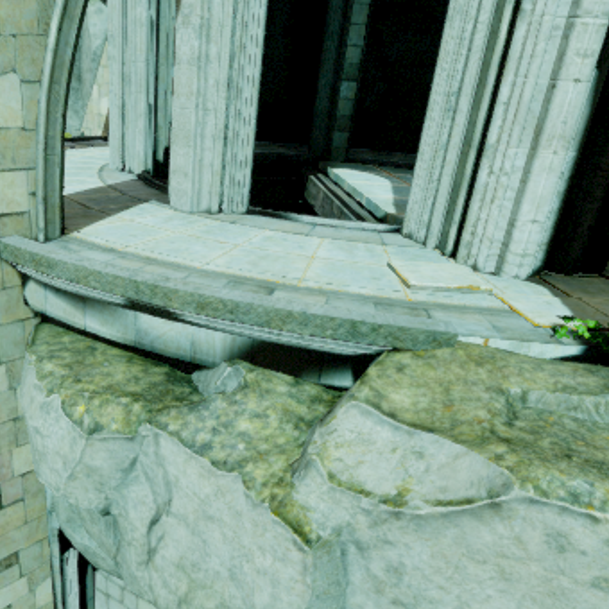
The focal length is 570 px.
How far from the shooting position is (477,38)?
6734mm

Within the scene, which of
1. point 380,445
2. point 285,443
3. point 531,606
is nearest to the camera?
point 531,606

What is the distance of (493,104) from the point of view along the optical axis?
6.60 m

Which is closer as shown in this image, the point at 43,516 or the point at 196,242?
the point at 196,242

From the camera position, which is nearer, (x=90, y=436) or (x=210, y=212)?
(x=90, y=436)

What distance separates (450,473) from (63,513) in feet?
17.6

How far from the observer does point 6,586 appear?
6.86 meters

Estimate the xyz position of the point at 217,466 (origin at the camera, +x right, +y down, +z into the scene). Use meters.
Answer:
(-0.65, 1.20, 4.08)

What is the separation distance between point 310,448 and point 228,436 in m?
0.75

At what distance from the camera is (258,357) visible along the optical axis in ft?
16.7

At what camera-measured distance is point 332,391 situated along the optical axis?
508 cm

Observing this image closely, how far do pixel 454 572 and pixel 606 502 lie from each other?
913 millimetres

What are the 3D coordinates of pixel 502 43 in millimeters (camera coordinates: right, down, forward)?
(1887, -2568, 6428)

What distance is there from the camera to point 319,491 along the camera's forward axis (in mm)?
3782

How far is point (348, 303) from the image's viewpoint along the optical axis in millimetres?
5224

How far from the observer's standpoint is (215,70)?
7479 millimetres

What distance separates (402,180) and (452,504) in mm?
11144

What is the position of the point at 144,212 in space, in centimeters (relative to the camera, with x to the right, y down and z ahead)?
(-225, -126, 777)

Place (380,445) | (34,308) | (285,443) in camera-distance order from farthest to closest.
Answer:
(34,308)
(285,443)
(380,445)

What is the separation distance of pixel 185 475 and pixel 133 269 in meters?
1.96

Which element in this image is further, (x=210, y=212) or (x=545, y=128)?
(x=210, y=212)

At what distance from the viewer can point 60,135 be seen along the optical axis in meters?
5.78

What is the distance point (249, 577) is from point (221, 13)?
644 cm
